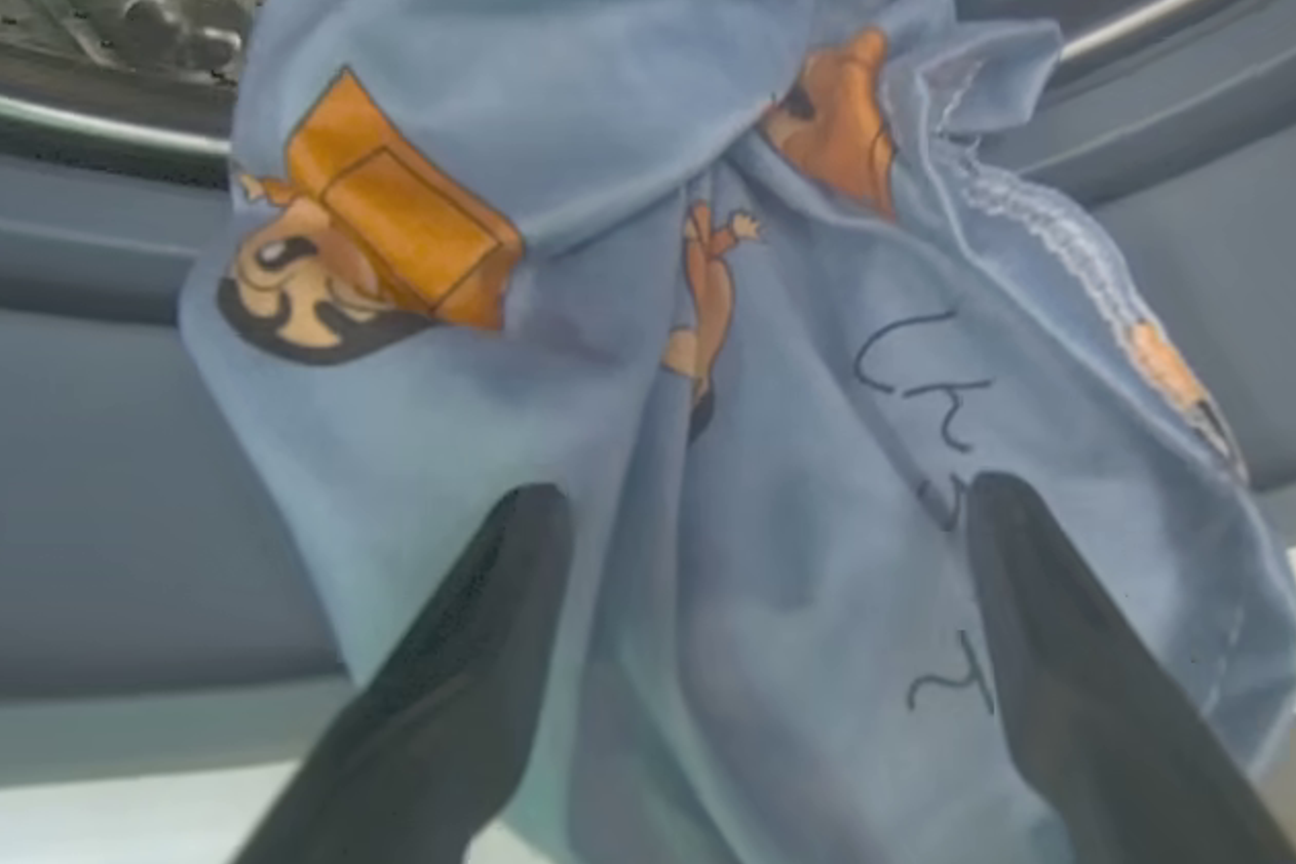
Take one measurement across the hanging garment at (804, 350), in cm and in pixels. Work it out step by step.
Actual span ≈ 10.9 cm
Edges: (189, 350), (1182, 350)
Apparent span = 1182 - 189 = 993 px
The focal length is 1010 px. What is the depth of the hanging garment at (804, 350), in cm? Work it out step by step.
Depth = focal length · actual span / apparent span = 1010 · 10.9 / 993 = 11.1 cm
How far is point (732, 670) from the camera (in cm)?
10.3
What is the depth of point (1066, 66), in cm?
16.5
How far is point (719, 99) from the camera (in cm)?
12.5
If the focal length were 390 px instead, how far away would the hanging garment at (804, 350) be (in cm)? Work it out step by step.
Depth = focal length · actual span / apparent span = 390 · 10.9 / 993 = 4.3 cm
